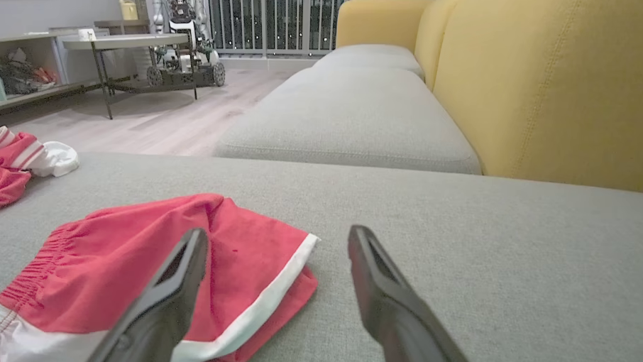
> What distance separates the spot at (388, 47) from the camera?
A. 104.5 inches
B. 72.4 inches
A. 104.5 inches
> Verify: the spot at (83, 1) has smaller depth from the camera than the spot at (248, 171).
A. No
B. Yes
A. No
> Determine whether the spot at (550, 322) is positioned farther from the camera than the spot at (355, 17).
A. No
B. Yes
A. No
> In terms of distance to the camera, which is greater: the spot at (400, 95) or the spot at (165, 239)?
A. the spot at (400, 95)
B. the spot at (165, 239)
A. the spot at (400, 95)
